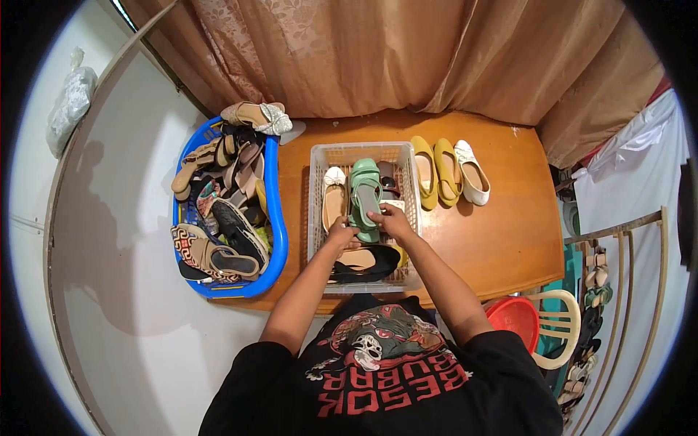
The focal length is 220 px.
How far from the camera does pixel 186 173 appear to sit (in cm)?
54.1

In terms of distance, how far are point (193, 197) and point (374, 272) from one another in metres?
0.614

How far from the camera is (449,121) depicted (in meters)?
0.821

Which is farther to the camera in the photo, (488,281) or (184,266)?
(488,281)

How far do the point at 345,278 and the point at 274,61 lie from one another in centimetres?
65.2

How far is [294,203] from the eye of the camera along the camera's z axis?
0.787 meters

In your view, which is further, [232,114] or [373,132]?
[373,132]

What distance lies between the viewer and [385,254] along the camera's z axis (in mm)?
640

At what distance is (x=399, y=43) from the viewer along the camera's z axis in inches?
16.60

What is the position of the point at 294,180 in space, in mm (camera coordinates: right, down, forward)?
(-220, -128, 794)

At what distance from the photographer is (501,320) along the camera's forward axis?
892 mm

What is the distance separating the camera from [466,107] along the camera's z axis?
0.804m

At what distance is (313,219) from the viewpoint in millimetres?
642

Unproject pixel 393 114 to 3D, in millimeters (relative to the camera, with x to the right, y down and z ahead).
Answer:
(160, -412, 837)

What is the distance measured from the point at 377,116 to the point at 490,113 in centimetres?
53.1

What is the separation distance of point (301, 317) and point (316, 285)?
0.083 metres

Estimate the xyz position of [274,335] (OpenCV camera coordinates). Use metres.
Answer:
(-0.149, 0.224, 0.356)

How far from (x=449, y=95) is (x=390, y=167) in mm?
357

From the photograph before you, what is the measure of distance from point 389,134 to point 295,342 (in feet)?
2.477

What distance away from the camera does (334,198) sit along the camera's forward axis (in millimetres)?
753

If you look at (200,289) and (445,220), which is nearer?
(200,289)
